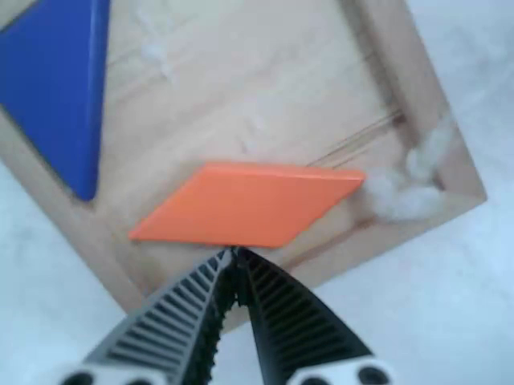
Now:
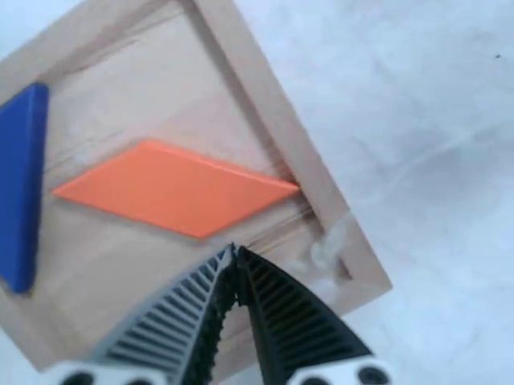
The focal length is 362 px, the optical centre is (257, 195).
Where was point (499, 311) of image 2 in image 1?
out of view
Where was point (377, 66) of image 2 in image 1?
out of view
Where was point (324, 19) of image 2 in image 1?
out of view
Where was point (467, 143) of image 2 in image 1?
out of view
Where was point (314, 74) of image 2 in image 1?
out of view
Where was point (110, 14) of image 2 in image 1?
out of view
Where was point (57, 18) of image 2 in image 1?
out of view
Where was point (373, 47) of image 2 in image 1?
out of view
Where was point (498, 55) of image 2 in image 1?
out of view
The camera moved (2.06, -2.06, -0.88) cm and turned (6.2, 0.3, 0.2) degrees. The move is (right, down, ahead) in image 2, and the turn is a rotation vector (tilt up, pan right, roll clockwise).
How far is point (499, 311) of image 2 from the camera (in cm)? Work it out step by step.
Same point in image 1: out of view, so can't triangulate
Depth by eye ≈ 13.9 cm
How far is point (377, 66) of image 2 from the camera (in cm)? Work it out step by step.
Same point in image 1: out of view, so can't triangulate
Depth by eye ≈ 12.5 cm
